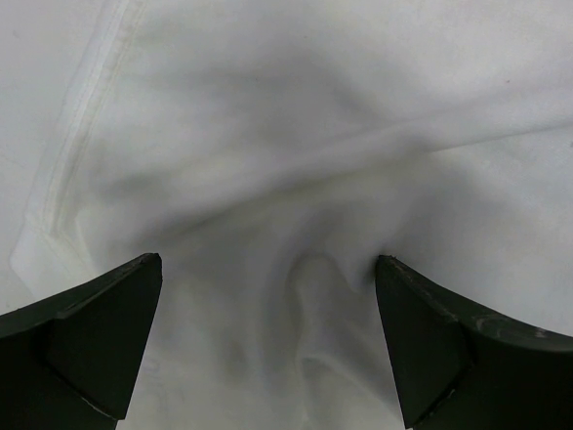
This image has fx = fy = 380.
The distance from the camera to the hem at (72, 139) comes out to 16.0 cm.
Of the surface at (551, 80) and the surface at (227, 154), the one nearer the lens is the surface at (551, 80).
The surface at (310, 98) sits 13.6 cm from the camera.
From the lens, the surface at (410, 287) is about 10.8 cm away.
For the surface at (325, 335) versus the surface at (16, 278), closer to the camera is the surface at (325, 335).
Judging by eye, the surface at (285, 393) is 17.9 cm from the camera.
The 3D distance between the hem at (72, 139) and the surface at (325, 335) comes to 13.6 cm.
